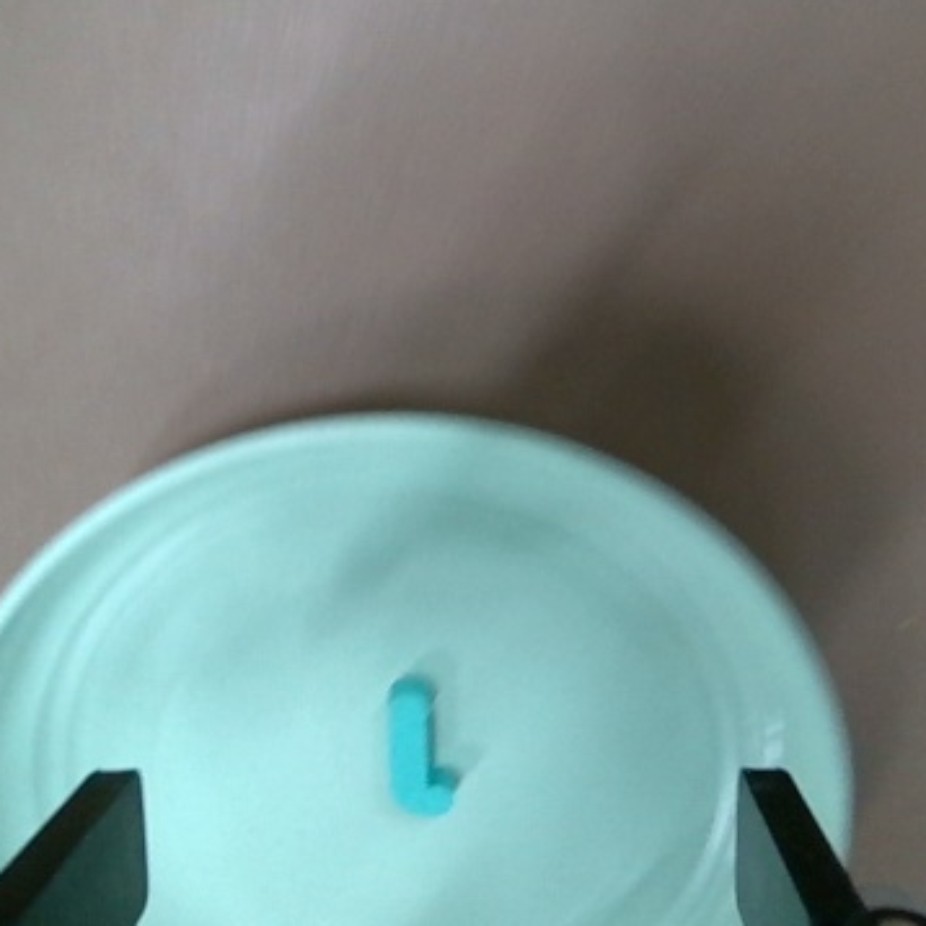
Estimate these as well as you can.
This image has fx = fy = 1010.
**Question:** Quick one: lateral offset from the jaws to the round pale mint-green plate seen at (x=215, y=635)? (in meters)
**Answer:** Left: 0.053 m.

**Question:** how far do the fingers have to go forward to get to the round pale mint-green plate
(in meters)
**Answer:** 0.055 m.

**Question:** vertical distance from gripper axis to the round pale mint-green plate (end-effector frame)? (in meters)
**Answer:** Up: 0.009 m.

